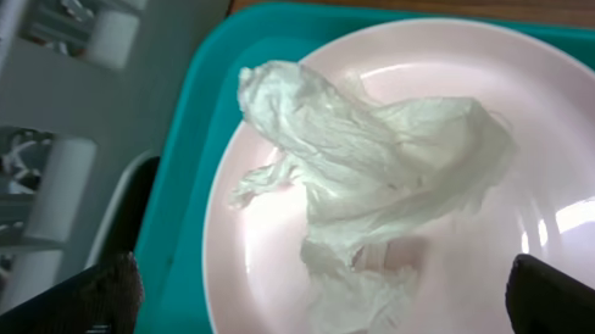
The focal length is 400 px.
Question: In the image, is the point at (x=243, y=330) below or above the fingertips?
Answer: below

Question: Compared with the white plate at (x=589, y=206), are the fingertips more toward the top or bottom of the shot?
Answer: bottom

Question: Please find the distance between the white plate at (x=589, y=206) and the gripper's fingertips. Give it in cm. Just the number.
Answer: 11.3

